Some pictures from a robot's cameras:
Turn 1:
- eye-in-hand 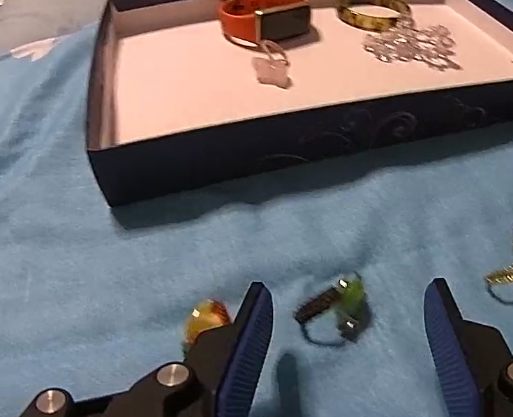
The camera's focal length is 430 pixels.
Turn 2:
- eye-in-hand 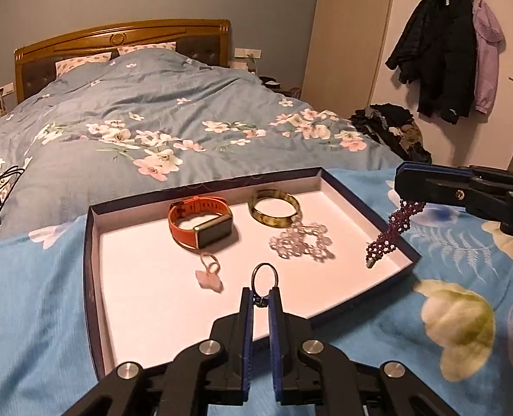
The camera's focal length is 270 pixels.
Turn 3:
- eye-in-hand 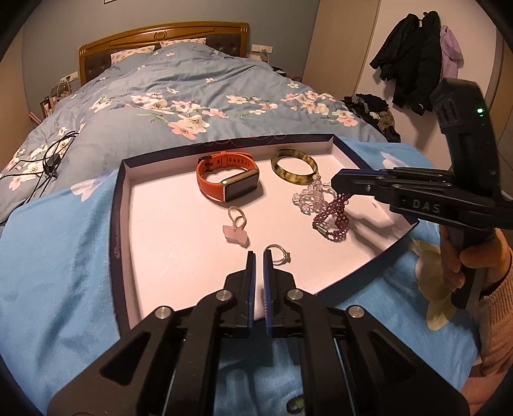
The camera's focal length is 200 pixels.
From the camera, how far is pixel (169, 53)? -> About 107.9 centimetres.
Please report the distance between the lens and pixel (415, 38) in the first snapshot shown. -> Around 28.4 centimetres.
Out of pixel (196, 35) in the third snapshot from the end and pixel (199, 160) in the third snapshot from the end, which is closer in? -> Pixel (199, 160) in the third snapshot from the end, I think.
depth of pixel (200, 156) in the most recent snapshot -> Its depth is about 21.4 centimetres.
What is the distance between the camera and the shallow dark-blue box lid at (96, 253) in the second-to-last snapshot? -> 22.1 centimetres from the camera.
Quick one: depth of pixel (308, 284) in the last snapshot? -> Around 14.9 centimetres.
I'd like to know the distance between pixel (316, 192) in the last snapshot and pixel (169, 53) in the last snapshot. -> The distance is about 164.4 centimetres.
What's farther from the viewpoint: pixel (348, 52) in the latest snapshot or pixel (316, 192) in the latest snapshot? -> I'd go with pixel (348, 52) in the latest snapshot.
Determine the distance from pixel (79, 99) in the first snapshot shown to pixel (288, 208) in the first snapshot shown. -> They're about 14.9 centimetres apart.
